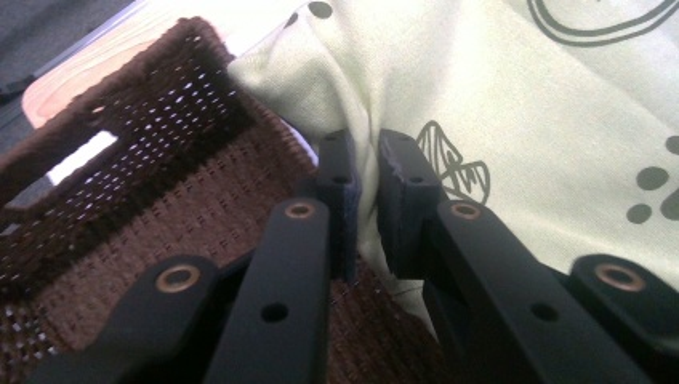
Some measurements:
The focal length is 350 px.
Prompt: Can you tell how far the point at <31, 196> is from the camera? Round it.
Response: ~24 centimeters

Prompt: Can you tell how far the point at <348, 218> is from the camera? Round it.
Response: ~8 centimeters

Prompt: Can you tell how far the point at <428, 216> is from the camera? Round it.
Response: ~8 centimeters

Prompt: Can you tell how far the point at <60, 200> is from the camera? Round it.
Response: ~25 centimeters

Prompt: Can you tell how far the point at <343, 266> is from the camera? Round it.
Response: ~9 centimeters

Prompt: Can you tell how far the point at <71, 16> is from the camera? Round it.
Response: ~107 centimeters

